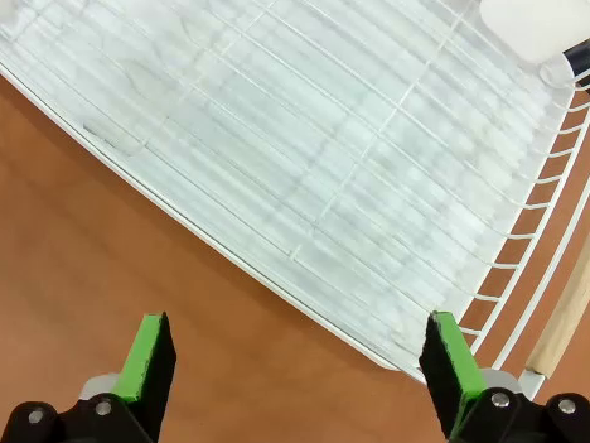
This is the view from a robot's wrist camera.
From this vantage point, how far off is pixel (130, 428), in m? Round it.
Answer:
I'd say 0.09 m.
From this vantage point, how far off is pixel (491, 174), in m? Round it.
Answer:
I'd say 0.32 m.
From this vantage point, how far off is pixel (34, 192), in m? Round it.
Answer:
I'd say 0.28 m.
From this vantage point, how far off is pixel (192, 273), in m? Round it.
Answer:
I'd say 0.29 m.
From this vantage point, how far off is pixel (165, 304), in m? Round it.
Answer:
I'd say 0.29 m.
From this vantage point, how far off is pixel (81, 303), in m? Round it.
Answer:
I'd say 0.28 m.
